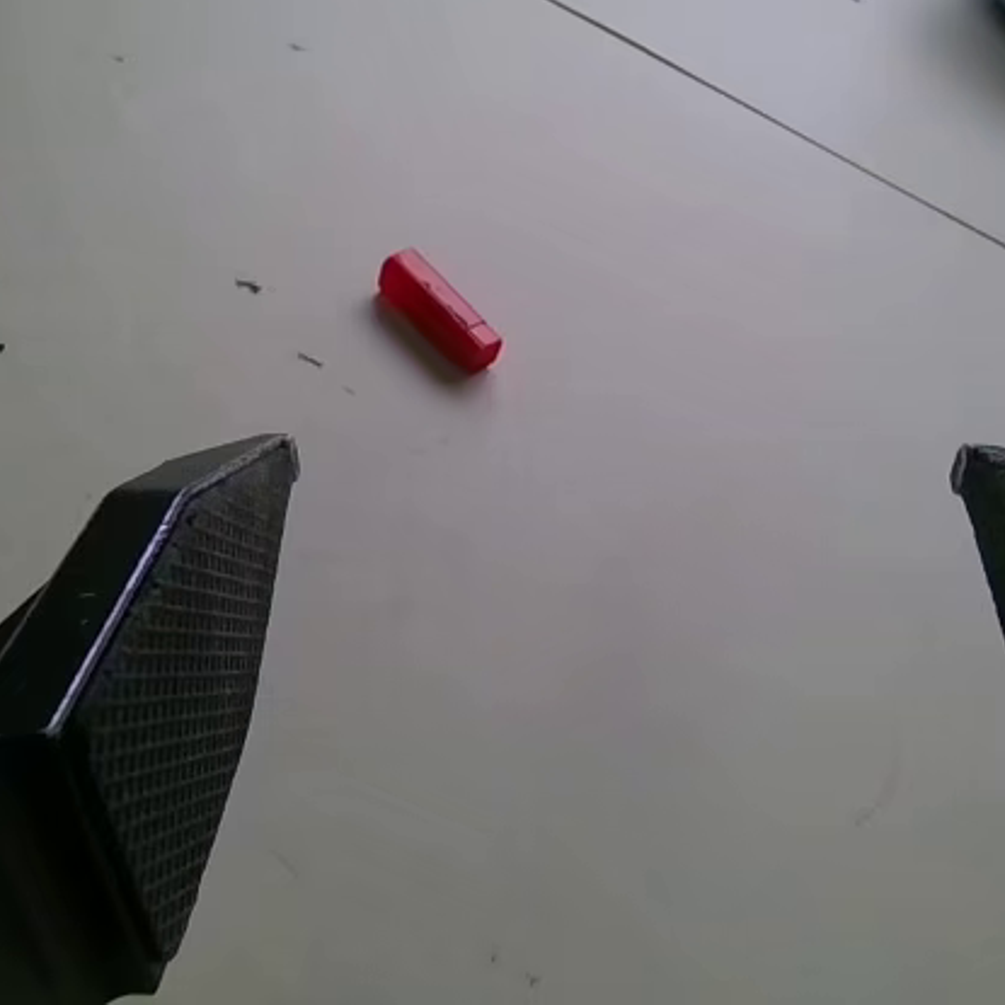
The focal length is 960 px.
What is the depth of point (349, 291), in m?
0.217
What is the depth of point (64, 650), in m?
0.062
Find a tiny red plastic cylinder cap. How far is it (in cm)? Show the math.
Pixel: (412, 289)
Edge pixels: (385, 260), (488, 363)
Apparent size = sqrt((488 - 385)^2 + (363 - 260)^2) = 146 px
True size ≈ 3.3 cm
Depth = focal length * true size / apparent size = 960 * 3.3 / 146 = 21.7 cm
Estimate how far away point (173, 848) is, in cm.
6.9
